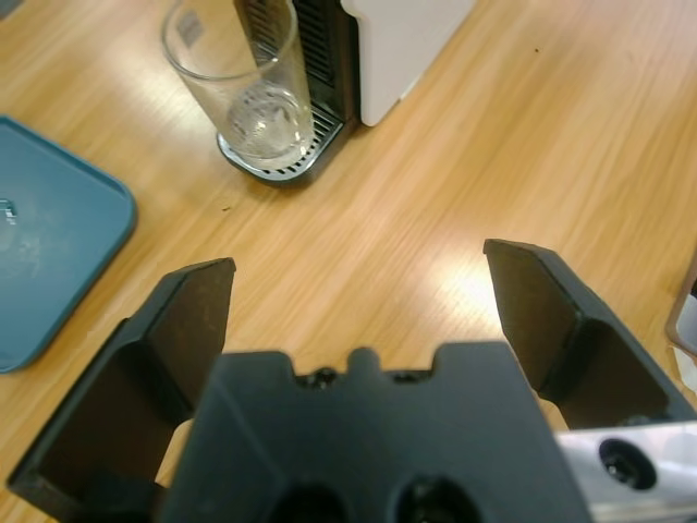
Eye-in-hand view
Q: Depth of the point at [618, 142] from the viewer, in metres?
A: 0.274
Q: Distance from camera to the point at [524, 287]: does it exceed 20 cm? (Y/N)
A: N
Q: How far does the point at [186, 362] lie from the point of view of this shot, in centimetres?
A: 8.5
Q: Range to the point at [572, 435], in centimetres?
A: 4.8
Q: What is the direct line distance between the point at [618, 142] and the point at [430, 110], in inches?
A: 6.4
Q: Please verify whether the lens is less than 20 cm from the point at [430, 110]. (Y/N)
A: N
